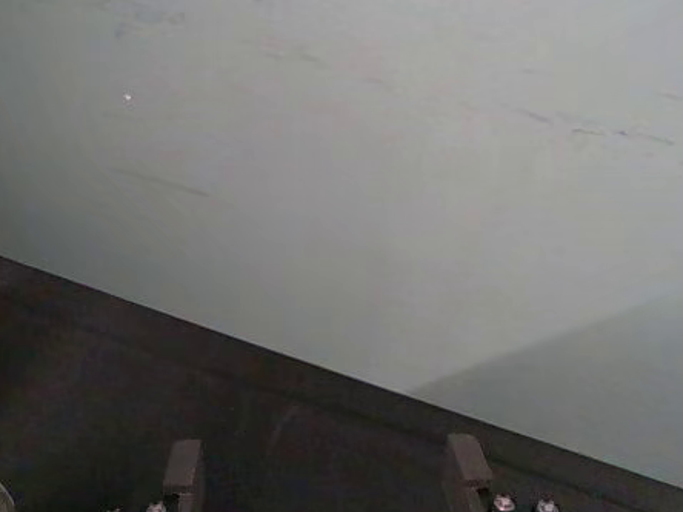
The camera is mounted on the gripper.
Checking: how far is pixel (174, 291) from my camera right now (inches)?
Around 30.2 in
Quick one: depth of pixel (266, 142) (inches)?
Around 25.9 in
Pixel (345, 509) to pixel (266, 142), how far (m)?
Around 0.438 m
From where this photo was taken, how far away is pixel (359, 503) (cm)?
Around 31.6 cm
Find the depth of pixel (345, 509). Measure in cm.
Around 31.1 cm
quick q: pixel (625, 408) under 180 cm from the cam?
Yes
